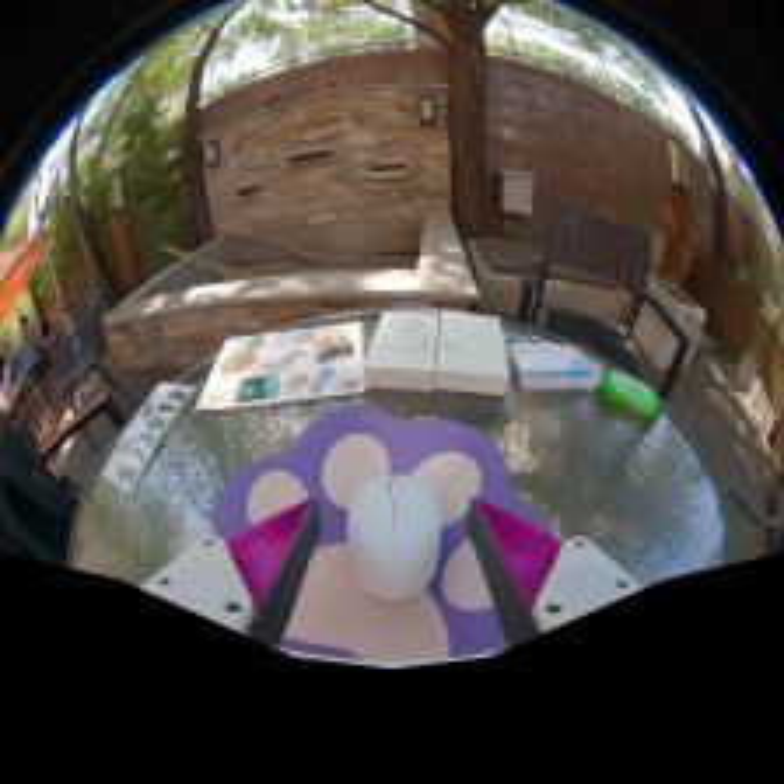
Toward the white book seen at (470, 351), the white computer mouse must move in the image in this vertical direction: up.
the white book is the destination; in depth from the camera, the white computer mouse goes farther
